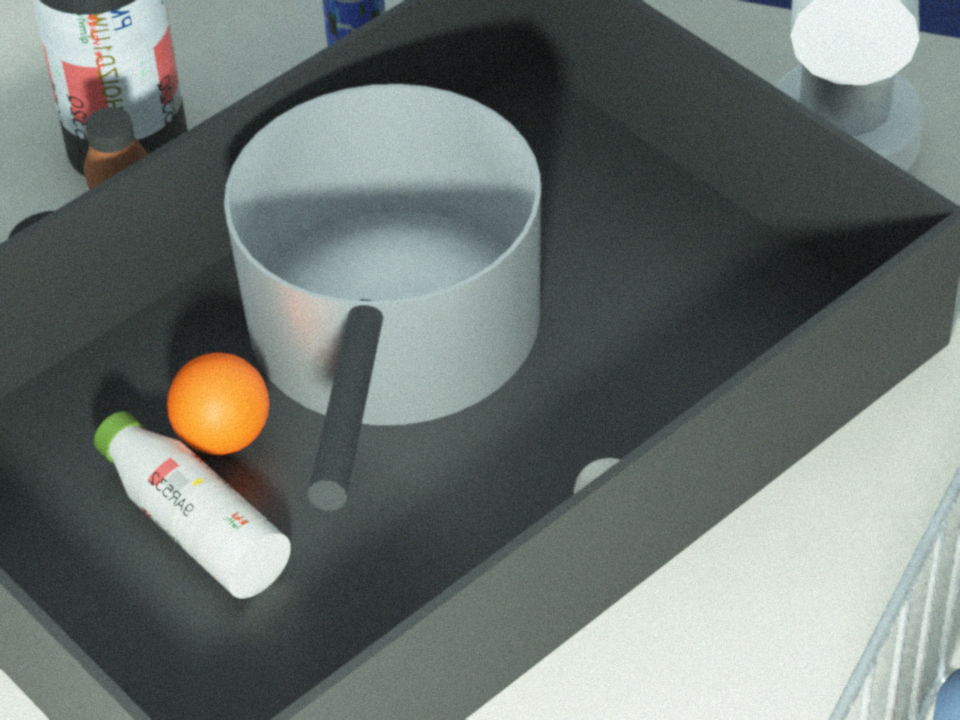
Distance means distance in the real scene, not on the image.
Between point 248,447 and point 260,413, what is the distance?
3.7cm

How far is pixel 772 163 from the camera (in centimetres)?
166.2

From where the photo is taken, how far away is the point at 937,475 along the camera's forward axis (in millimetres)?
1556

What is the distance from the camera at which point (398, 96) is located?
1.648 m

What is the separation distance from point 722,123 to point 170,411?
0.422 meters

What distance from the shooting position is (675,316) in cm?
165.2

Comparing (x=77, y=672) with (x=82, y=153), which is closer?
(x=77, y=672)

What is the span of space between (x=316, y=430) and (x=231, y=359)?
7.7 cm

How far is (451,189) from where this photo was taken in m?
1.697

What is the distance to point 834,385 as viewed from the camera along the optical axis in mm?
1544

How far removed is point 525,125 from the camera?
178.3 cm

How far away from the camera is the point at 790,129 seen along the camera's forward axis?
1.626 metres

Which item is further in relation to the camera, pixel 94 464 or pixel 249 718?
pixel 94 464

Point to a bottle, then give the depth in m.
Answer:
[194,506], 1.501 m

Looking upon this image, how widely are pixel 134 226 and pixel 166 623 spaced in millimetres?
278

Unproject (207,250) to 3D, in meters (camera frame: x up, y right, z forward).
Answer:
(0.074, -0.184, 1.690)

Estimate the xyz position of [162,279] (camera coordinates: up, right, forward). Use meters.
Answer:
(0.054, -0.213, 1.674)

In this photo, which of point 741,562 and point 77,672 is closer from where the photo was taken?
point 77,672
